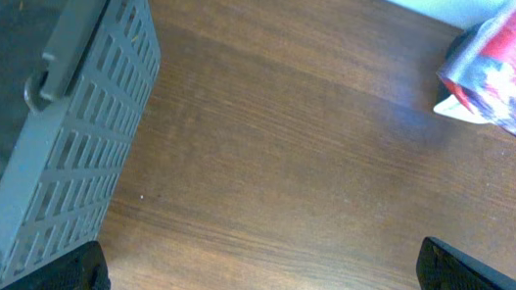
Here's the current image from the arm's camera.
What planar nudge makes the fingers point straight at the grey basket at [55, 56]?
A: 4 inches to the left / 2 inches up B: 4 inches to the right / 2 inches down C: 4 inches to the right / 2 inches up D: 4 inches to the left / 2 inches down
A
How far does the TCP still need to travel forward to reach the level of the grey basket at [55, 56]?
A: 6 inches B: 4 inches
B
